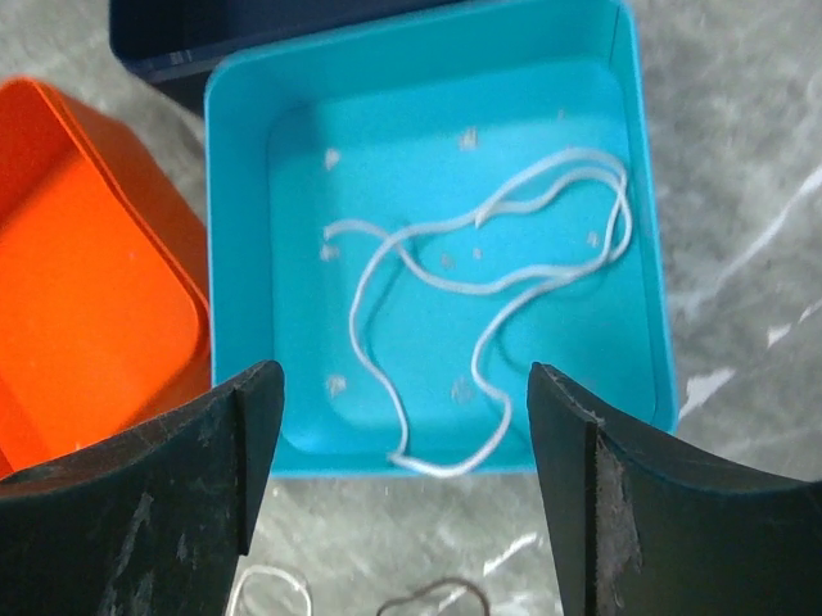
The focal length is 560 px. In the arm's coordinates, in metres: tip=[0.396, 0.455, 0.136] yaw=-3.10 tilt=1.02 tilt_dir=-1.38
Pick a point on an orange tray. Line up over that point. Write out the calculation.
Orange tray: pixel (40, 262)
Where the gripper would land: (474, 376)
Offset right in the image ≈ -0.262 m
Offset up in the image ≈ 0.069 m
Image right, in the arm's axes = (cos(yaw), sin(yaw)) = (cos(-3.10), sin(-3.10)) = (-0.999, -0.042)
Image up, in the arm's axes = (-sin(yaw), cos(yaw)) = (0.042, -0.999)
Move = offset right × image right + offset up × image up = -0.262 × (-0.999, -0.042) + 0.069 × (0.042, -0.999) = (0.265, -0.058) m
Goal = tip + move = (0.396, 0.455) + (0.265, -0.058) = (0.661, 0.397) m
Length of the move = √(0.265² + (-0.058)²) = 0.271 m
Lined up before the move (within 0.02 m)? 0.271 ≥ 0.02, so no
